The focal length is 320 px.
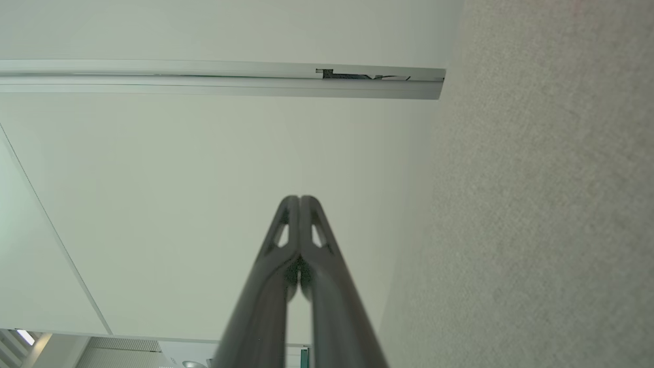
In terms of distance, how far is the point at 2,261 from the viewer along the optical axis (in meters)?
0.92

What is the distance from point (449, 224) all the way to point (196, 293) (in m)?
0.97

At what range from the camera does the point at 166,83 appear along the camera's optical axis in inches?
25.86

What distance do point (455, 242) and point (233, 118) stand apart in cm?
55.3

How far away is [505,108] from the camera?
0.797ft

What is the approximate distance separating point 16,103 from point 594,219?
0.99 metres

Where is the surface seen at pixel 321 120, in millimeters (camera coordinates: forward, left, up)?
(716, 12, 143)

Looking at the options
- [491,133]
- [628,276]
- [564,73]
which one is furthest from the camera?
[491,133]

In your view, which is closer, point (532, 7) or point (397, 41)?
point (532, 7)

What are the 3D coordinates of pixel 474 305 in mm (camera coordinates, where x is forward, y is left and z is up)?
(273, -123, -102)

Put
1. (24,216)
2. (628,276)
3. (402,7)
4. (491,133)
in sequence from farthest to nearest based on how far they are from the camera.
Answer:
(24,216) → (402,7) → (491,133) → (628,276)

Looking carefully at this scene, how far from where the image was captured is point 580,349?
0.562 ft

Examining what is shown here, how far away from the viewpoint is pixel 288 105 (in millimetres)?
693

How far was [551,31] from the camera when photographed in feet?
0.65

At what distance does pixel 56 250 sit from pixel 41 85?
0.54 metres

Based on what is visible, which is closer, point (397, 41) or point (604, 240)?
point (604, 240)

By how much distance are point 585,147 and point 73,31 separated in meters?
0.82

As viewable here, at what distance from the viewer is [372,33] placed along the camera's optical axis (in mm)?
620

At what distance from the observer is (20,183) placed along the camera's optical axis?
0.77m

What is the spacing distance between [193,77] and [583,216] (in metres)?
0.69

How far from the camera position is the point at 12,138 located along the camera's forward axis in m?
0.70

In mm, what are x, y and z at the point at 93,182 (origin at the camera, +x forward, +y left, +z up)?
(784, 612, 6)

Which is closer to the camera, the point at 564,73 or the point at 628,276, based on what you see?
the point at 628,276
